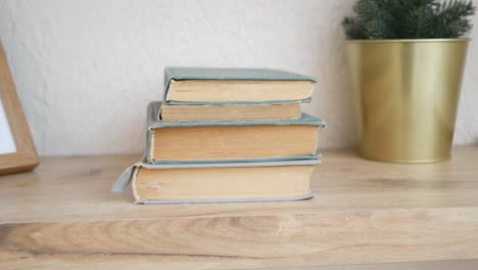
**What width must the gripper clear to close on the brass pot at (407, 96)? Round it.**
~10 centimetres

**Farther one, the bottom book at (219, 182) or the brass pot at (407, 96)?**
The brass pot

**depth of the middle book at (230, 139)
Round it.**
~62 centimetres

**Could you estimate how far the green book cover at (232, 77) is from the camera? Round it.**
~61 centimetres

